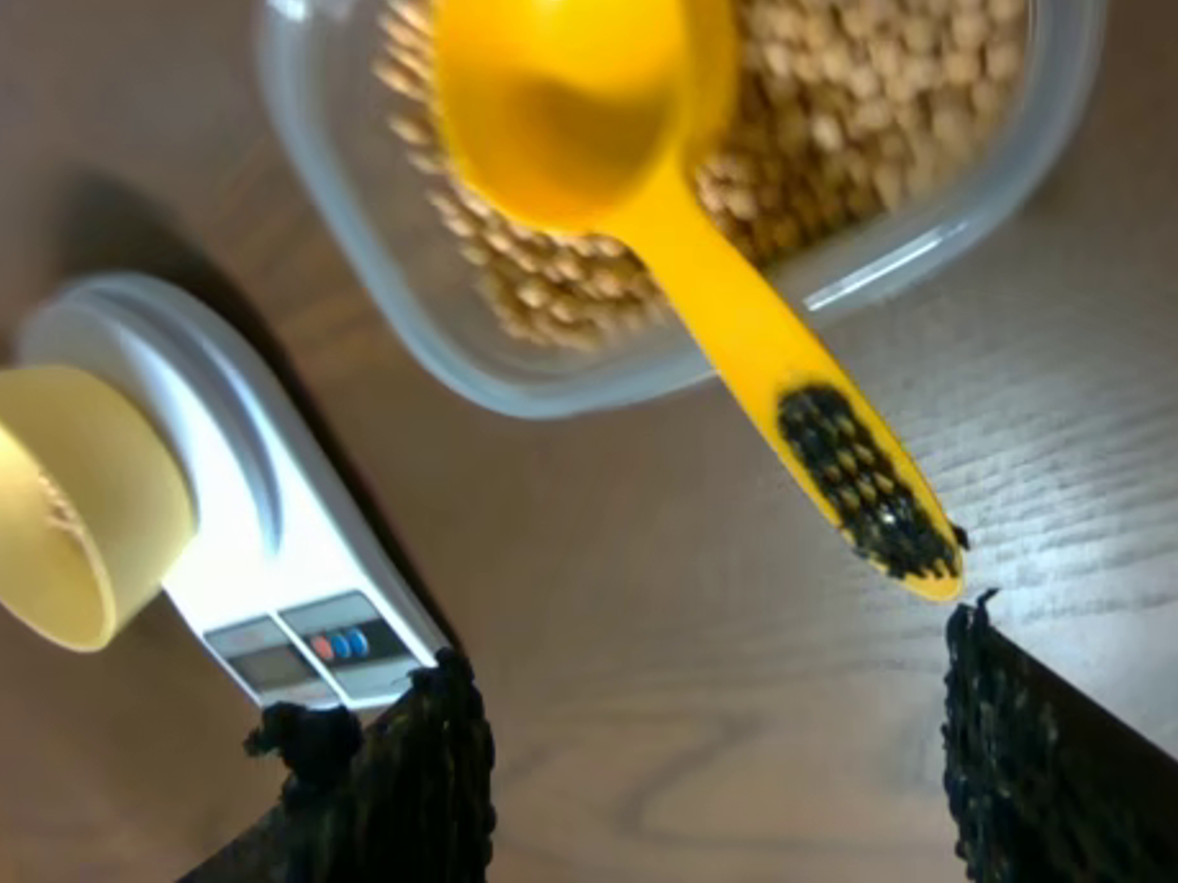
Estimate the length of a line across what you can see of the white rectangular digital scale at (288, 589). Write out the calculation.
Actual size: about 21.9 cm
Opposite edges: (86, 280), (366, 707)
Apparent size = sqrt((366 - 86)^2 + (707 - 280)^2) = 511 px
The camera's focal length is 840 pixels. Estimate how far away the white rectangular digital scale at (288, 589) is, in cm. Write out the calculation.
Depth = focal length * actual size / apparent size = 840 * 21.9 / 511 = 36.0 cm
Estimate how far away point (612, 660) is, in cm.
32.5
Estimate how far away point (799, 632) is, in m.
0.280
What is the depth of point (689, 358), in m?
0.172
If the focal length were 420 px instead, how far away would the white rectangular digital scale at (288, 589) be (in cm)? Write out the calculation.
Depth = focal length * actual size / apparent size = 420 * 21.9 / 511 = 18.0 cm
